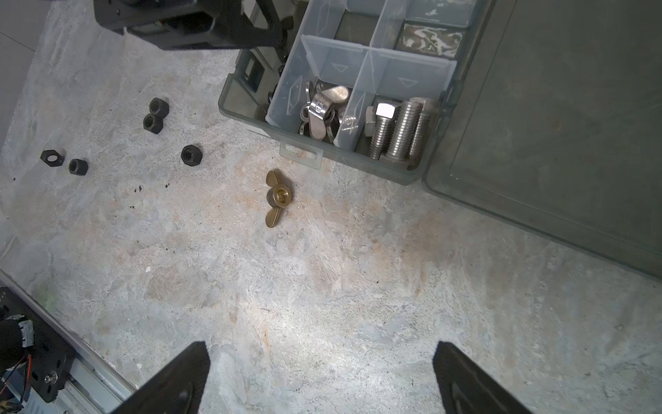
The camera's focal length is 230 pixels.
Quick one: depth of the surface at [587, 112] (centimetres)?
18.4
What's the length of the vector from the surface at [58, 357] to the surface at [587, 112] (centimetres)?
64.8
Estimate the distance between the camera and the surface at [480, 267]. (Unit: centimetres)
19.7
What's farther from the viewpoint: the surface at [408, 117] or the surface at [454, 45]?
surface at [454, 45]
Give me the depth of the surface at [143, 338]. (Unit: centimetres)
29.7
